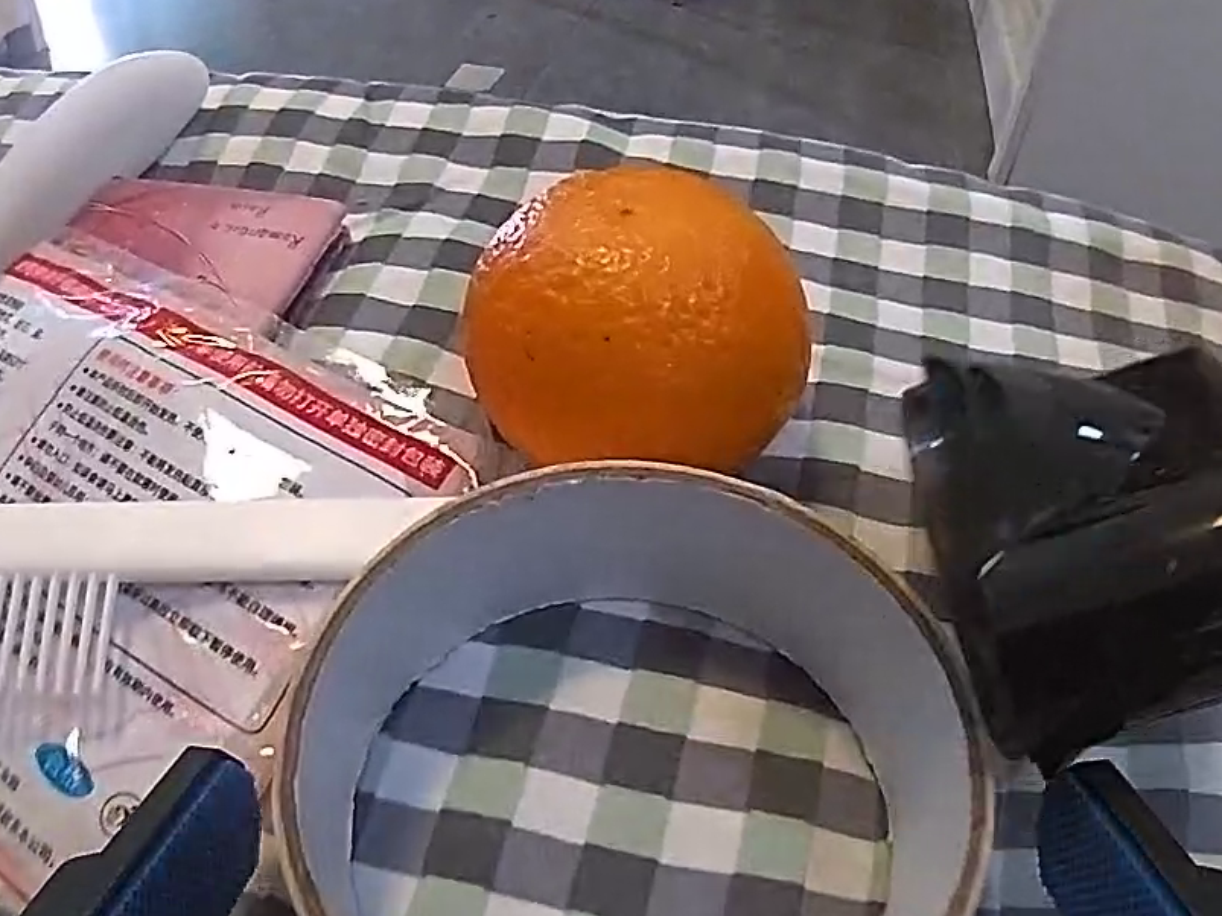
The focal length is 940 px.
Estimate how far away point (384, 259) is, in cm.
18.4
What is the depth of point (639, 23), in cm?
136.1
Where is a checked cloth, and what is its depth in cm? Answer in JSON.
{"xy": [615, 816], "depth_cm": 12.1}
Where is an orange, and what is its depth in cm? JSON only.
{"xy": [632, 315], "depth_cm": 13.0}
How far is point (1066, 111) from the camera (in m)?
1.018
